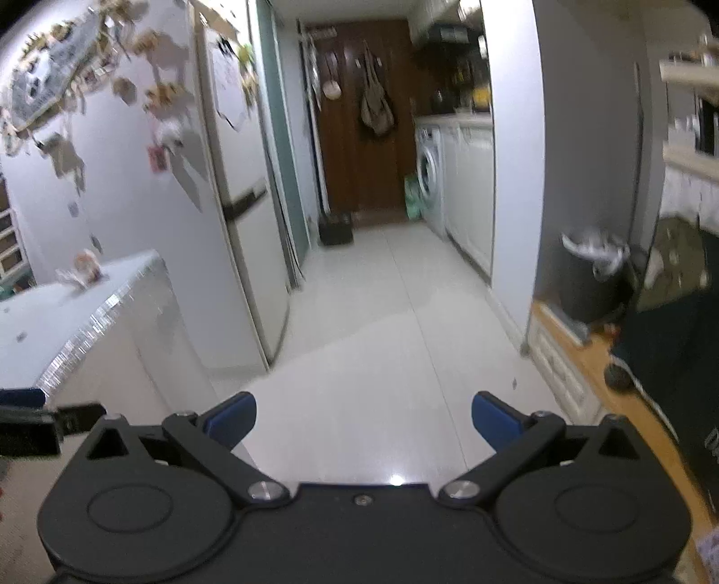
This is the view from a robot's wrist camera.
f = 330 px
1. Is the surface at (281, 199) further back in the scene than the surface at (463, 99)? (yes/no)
No
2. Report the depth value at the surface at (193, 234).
1.04 m
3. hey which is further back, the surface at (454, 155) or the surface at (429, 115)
The surface at (429, 115)
